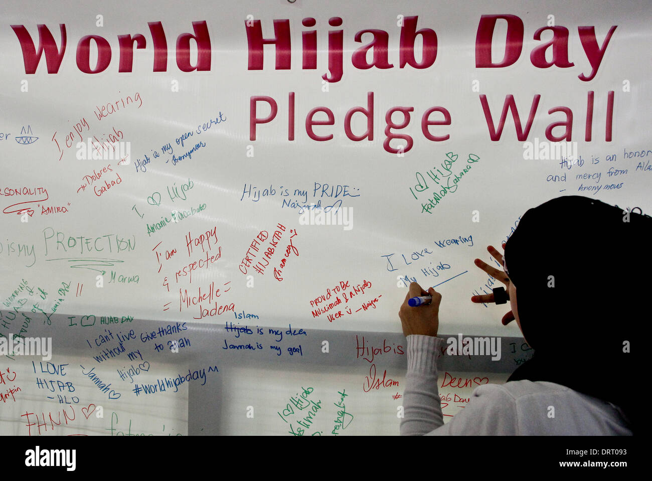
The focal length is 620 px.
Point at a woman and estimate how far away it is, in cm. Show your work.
Pixel: (555, 321)
Edges: (456, 433), (647, 215)
Span in the image = sqrt((647 - 456)^2 + (433 - 215)^2) = 290 px
True span ≈ 51.3 cm
Depth = focal length * true span / span in the image = 620 * 51.3 / 290 = 109.7 cm
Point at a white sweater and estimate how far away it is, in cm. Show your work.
Pixel: (500, 404)
Edges: (406, 388), (629, 429)
Span in the image = sqrt((629 - 406)^2 + (429 - 388)^2) = 227 px
True span ≈ 39.0 cm
Depth = focal length * true span / span in the image = 620 * 39.0 / 227 = 106.5 cm
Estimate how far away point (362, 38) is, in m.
1.357
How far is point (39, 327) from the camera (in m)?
1.377
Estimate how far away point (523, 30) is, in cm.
133.3
